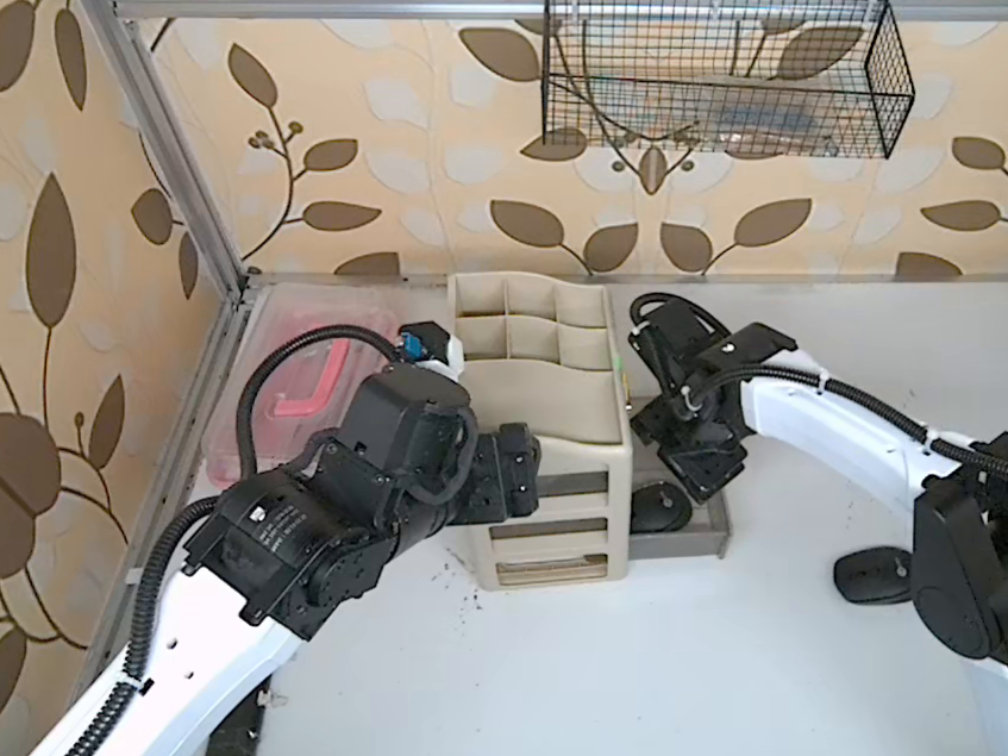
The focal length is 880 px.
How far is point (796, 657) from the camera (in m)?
0.907
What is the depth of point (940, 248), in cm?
122.3
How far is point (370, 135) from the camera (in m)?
1.086
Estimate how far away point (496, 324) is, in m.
0.816
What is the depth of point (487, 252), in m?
1.231
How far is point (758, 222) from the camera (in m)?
1.196
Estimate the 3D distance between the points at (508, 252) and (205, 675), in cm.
87.0
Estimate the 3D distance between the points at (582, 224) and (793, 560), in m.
0.532
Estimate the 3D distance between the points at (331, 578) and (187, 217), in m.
0.861
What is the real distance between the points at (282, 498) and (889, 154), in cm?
70.0
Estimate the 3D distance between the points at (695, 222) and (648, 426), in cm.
43.4
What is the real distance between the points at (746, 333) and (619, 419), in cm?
13.4
